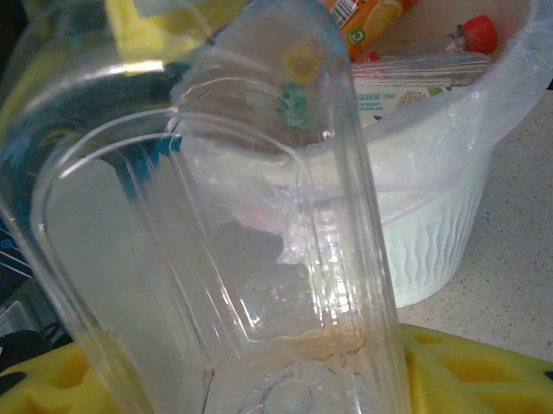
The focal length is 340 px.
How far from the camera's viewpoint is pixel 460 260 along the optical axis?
399 mm

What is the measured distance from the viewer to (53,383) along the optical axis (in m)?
0.07

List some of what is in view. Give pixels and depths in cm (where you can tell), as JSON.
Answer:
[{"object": "bottle", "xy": [216, 259]}, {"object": "bin", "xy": [432, 233], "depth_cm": 27.2}]

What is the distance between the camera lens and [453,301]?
0.40m

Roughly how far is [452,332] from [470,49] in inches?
11.52

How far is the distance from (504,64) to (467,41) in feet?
0.35

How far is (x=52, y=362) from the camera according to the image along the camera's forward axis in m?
0.07

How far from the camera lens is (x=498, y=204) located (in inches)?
17.40

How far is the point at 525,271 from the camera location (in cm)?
38.5

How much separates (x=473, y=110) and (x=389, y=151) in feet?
0.15

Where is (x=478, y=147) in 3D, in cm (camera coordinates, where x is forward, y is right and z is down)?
(16.8, 10.0, -3.1)

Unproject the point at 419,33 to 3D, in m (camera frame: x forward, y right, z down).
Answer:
(0.309, 0.131, -0.164)

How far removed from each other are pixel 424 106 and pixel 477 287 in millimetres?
314

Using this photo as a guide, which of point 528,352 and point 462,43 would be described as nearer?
point 462,43

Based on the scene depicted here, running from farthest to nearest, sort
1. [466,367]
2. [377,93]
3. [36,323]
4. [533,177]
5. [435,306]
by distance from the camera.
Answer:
[36,323], [533,177], [435,306], [377,93], [466,367]

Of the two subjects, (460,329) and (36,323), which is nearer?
(460,329)

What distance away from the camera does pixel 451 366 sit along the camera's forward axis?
0.06 meters

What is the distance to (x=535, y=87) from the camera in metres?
0.16
